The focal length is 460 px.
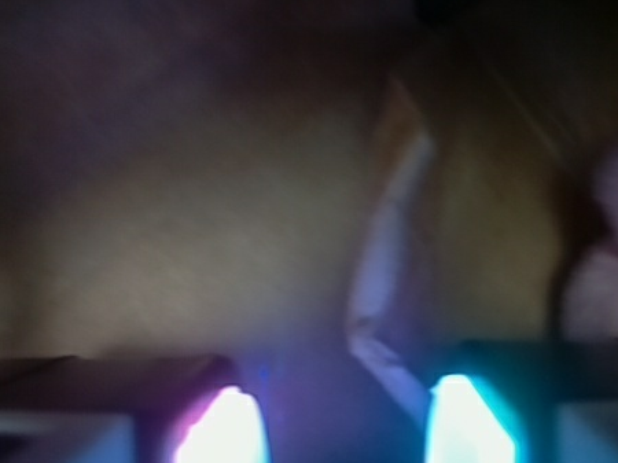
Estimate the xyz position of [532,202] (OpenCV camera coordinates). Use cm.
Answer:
(4.1, -0.5, 8.2)

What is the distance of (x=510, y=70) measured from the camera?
0.082 metres

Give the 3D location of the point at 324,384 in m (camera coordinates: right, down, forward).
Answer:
(0.003, 0.027, 0.079)

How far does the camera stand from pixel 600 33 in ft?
0.254

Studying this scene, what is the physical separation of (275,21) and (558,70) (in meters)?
0.053

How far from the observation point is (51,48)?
7.8 centimetres

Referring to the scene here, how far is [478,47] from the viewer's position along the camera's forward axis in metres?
0.081

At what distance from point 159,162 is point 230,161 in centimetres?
1.2

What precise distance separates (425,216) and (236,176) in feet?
0.113

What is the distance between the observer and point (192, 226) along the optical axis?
81 mm

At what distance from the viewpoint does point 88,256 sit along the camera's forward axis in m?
0.078

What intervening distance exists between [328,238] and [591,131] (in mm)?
53

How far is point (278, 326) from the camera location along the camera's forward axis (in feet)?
0.264

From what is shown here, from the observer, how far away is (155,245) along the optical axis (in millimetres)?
80

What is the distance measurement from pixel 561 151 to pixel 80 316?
9.2 cm

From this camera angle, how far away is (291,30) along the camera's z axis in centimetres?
8.2

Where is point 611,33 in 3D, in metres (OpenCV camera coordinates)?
(0.056, -0.036, 0.077)

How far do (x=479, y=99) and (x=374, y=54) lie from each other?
21mm
